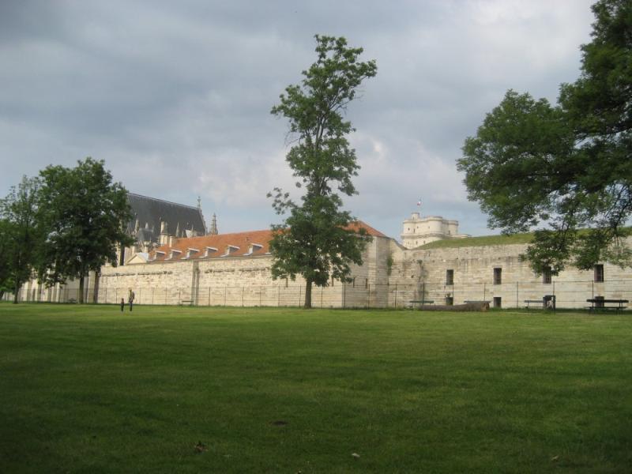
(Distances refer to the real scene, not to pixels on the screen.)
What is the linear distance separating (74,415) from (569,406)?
6213mm

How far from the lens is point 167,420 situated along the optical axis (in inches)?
272

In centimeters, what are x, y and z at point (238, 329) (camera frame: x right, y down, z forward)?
(-250, 296, 1844)

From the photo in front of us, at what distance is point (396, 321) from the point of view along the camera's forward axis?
22.6 meters

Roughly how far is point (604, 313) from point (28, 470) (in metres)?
31.2

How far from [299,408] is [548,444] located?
3.03 meters

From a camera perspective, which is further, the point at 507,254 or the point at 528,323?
the point at 507,254

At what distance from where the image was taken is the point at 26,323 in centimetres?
2195

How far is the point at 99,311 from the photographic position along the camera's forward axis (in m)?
35.0

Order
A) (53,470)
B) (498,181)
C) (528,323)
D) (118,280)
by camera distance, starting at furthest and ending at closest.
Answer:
(118,280), (498,181), (528,323), (53,470)

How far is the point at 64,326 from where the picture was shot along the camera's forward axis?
790 inches

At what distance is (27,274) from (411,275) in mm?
40386

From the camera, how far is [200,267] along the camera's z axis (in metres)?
67.7

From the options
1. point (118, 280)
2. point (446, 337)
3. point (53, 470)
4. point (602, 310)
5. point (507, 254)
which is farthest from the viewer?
point (118, 280)

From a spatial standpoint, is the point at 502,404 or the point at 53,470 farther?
the point at 502,404

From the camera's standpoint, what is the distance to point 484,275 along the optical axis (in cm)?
4784

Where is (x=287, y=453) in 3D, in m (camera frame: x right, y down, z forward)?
(-0.28, 2.16, 5.70)

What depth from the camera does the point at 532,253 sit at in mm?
24797

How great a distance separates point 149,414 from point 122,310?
1216 inches

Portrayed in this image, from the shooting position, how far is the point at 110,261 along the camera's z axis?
182 feet

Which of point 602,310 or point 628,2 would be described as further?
point 602,310

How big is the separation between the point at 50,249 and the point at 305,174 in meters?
27.6

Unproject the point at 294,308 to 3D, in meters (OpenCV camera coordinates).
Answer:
(-1.60, 5.25, 42.12)
